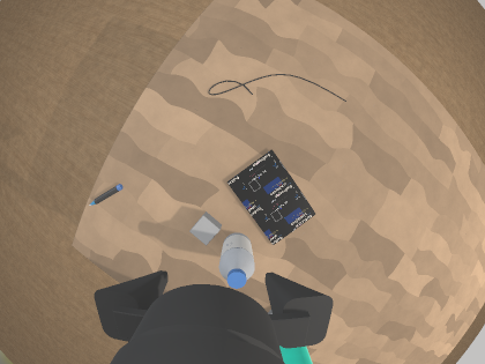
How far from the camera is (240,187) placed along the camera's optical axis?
481 mm

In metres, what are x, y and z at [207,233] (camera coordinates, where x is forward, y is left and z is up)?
(0.449, 0.070, -0.104)

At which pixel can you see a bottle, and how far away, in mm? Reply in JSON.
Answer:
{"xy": [237, 260], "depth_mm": 362}

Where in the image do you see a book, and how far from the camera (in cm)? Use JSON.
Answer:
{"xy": [271, 196], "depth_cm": 48.3}

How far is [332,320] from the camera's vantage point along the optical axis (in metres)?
0.515

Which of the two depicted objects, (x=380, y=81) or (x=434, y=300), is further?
(x=434, y=300)

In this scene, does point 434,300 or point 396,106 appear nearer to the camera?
point 396,106

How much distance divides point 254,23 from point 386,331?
966 millimetres

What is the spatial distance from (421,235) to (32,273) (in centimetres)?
278.8

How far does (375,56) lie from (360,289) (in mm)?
622

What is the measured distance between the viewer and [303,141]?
0.489m

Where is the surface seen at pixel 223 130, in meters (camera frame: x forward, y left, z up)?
(0.484, 0.040, 0.112)

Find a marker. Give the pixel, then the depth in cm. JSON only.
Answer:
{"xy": [106, 194], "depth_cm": 47.1}

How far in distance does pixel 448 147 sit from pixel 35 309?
10.872 ft

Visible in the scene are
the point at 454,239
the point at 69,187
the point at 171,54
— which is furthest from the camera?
the point at 69,187

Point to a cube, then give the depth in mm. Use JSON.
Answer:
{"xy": [205, 228], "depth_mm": 448}

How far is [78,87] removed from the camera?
4.453 ft

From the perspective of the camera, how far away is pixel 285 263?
1.649 feet

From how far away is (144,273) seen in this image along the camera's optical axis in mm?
497

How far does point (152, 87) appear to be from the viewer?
1.556 feet

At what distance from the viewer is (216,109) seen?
1.578ft
